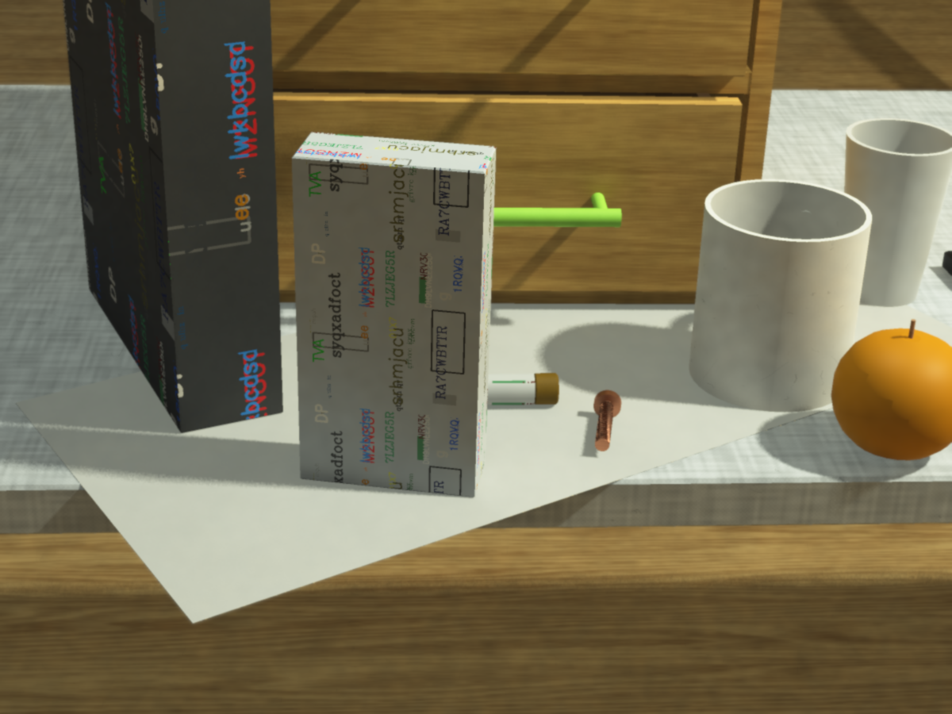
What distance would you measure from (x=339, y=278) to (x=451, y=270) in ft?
0.18

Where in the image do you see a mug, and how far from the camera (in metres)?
[777,292], 0.875 metres

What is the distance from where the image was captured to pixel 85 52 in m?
0.91

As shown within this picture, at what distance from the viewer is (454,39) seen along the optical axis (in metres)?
0.93

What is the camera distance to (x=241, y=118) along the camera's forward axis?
2.644 ft

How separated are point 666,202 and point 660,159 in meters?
0.03

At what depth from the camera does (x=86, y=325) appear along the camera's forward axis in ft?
3.22

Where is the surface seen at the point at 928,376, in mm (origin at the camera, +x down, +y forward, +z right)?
(10, 826, 231)

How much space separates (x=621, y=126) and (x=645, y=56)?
4.4 cm

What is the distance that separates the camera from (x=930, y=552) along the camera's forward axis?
7.218 feet

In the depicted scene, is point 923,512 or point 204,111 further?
point 923,512

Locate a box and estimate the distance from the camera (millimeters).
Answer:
(393, 310), 778 millimeters

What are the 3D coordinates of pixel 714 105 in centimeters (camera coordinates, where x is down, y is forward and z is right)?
(-14.8, 95.8, 14.1)

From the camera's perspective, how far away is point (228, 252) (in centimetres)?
83.4

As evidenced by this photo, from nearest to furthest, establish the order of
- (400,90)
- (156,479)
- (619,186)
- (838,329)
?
1. (156,479)
2. (838,329)
3. (619,186)
4. (400,90)

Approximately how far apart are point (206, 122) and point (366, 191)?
102 millimetres

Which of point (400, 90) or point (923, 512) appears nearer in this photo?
point (923, 512)

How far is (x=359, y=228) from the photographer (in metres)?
0.76

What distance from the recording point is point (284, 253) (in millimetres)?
988
